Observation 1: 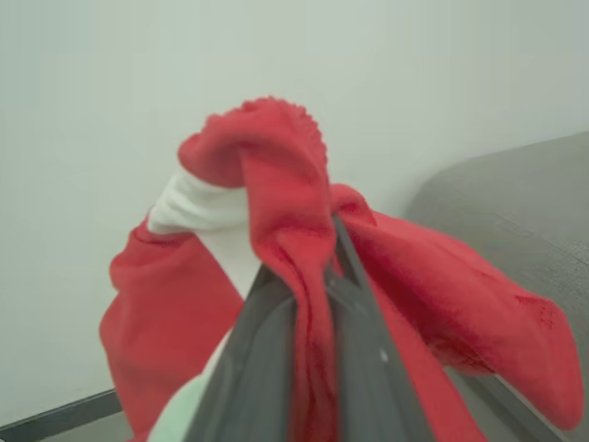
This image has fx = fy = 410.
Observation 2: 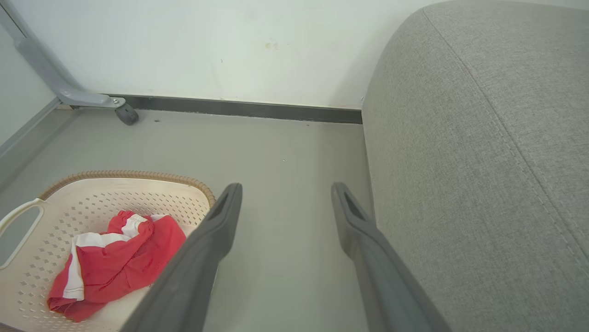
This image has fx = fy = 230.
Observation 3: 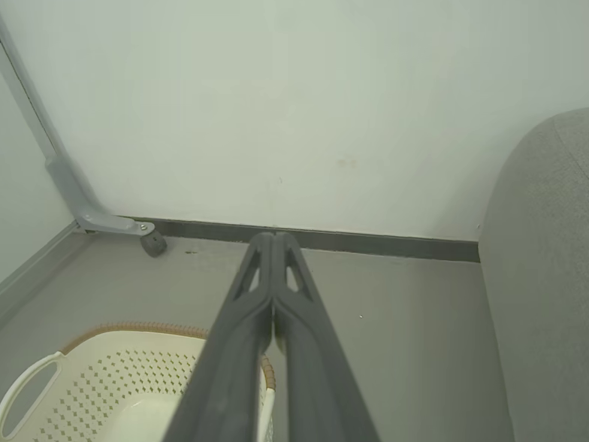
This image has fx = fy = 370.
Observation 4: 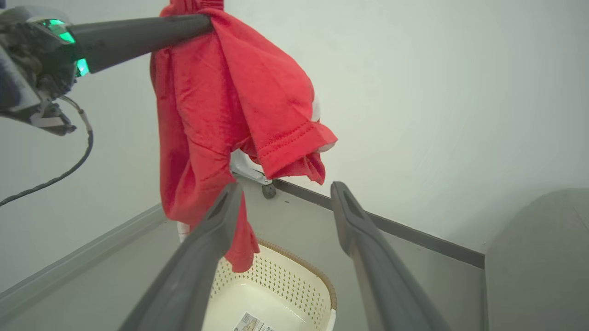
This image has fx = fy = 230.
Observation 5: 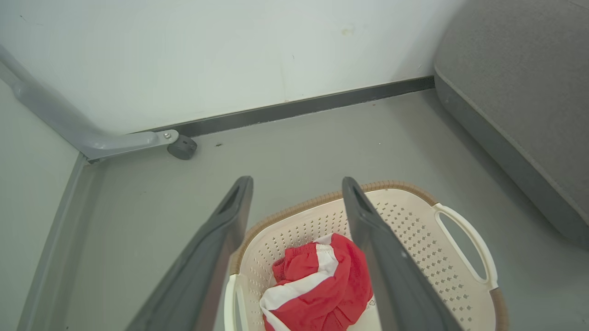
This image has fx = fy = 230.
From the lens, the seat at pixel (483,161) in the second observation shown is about eighteen centimetres away.
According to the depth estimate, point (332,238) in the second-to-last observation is seventy-two centimetres from the camera.
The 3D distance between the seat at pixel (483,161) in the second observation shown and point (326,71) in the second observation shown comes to forty-five centimetres.
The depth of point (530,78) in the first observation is seventy-six centimetres.
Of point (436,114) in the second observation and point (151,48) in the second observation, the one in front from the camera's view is point (436,114) in the second observation.
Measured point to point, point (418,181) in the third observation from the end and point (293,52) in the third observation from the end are thirty centimetres apart.
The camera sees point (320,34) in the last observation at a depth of forty-eight centimetres.
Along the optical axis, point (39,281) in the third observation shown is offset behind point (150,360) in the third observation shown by twenty-eight centimetres.
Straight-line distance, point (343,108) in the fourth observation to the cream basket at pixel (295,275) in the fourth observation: forty-five centimetres.
